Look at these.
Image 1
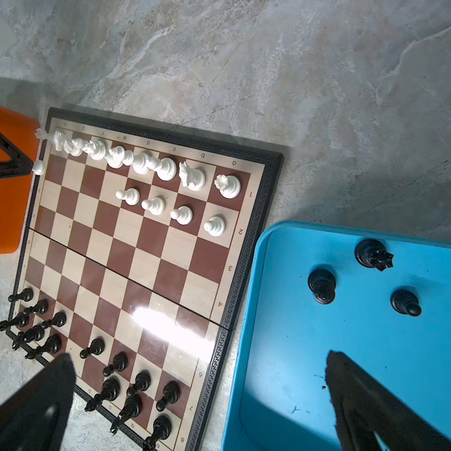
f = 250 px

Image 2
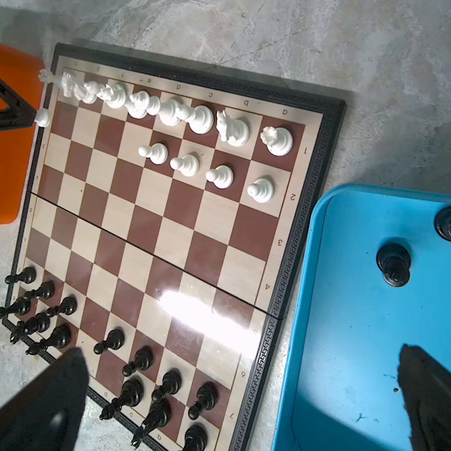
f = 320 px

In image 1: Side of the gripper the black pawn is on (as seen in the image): right
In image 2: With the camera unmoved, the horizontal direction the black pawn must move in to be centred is left.
